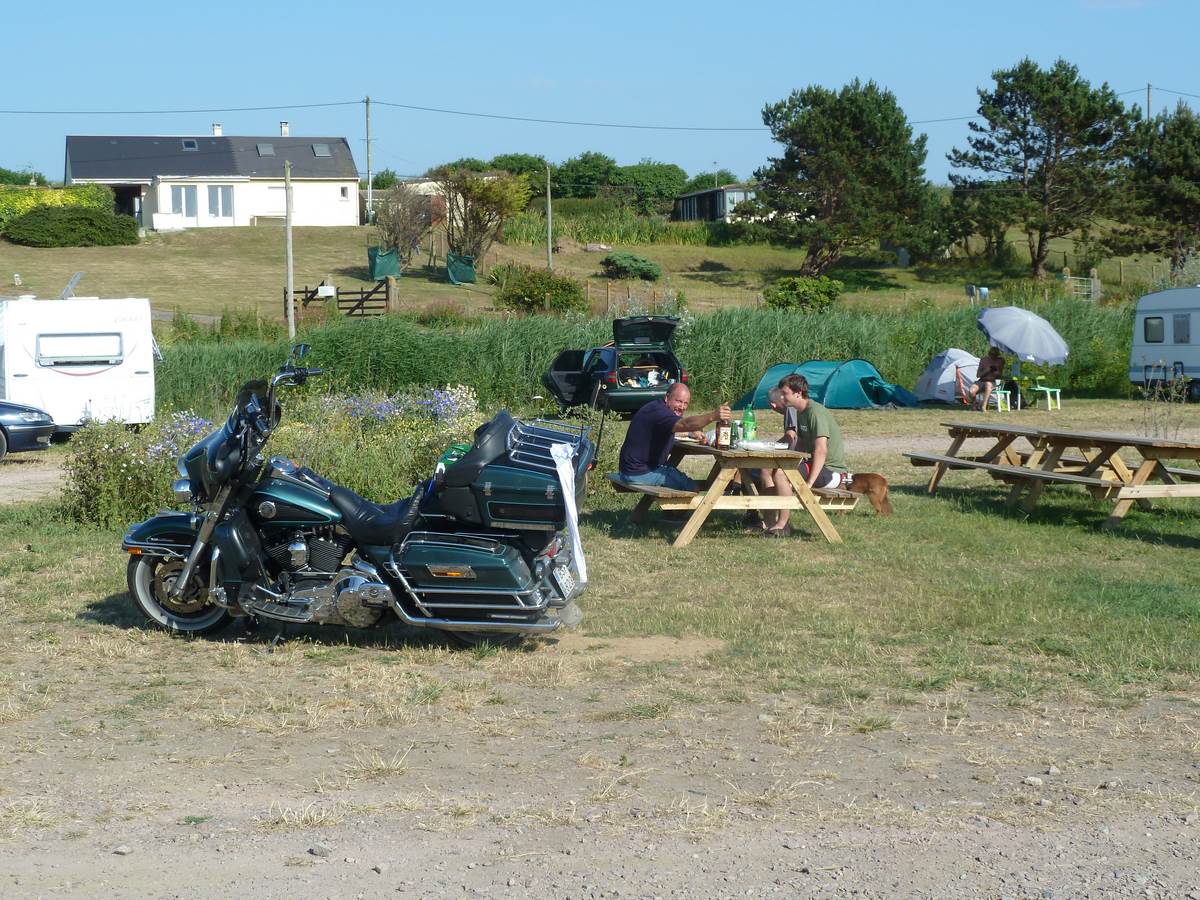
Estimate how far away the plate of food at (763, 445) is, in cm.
1046.1
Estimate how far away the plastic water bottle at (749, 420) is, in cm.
1083.6
